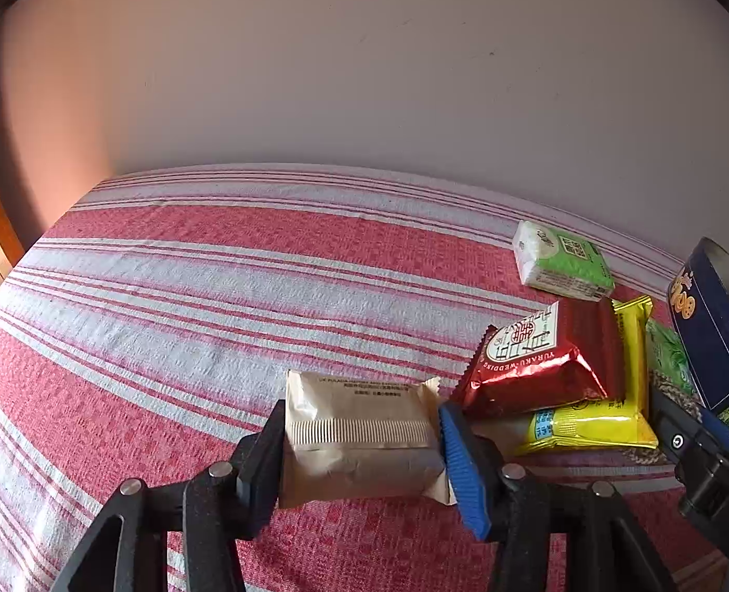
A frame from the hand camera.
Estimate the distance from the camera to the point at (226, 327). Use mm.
around 154 mm

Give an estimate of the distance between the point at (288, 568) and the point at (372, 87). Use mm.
around 331 mm

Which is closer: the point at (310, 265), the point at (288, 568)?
the point at (288, 568)

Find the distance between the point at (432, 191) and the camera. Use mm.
around 277 mm

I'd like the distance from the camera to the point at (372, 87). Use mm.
around 246 mm

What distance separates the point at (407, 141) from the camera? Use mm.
around 279 mm

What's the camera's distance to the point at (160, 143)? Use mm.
around 307 mm

